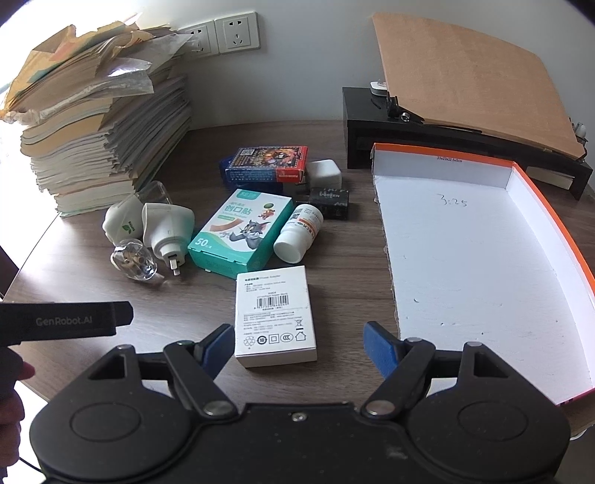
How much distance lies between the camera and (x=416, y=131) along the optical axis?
0.31 meters

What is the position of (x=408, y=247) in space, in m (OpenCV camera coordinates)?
(0.111, -0.014, 0.269)

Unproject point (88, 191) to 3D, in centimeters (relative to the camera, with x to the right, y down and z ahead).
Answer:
(-34.4, -11.3, 34.6)

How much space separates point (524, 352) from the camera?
176mm

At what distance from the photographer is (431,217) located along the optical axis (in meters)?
0.29

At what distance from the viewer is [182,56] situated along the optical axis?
0.42 metres

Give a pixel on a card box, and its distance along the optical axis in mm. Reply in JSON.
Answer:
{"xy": [268, 164], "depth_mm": 300}

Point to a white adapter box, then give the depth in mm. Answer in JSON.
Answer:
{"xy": [275, 315], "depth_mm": 202}

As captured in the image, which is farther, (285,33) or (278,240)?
(285,33)

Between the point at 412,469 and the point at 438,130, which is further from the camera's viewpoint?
the point at 438,130

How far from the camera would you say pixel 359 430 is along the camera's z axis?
0.163 ft

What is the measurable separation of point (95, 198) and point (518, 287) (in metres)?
0.59

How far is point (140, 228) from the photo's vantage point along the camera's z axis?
0.30 meters

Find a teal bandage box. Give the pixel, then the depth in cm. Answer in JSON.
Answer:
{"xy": [242, 232], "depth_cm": 25.7}

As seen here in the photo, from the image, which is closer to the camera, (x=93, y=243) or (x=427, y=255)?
(x=427, y=255)

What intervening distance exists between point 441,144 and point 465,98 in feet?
0.30

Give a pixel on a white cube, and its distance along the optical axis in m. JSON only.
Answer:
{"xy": [323, 174], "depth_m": 0.322}

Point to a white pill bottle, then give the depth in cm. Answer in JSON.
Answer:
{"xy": [299, 238], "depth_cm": 25.1}

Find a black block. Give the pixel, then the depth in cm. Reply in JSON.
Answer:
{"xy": [330, 203], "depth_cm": 29.3}

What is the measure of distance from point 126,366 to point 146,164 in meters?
0.41

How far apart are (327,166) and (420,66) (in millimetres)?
230

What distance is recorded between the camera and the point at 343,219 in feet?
1.00

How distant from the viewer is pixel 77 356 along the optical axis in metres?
0.20
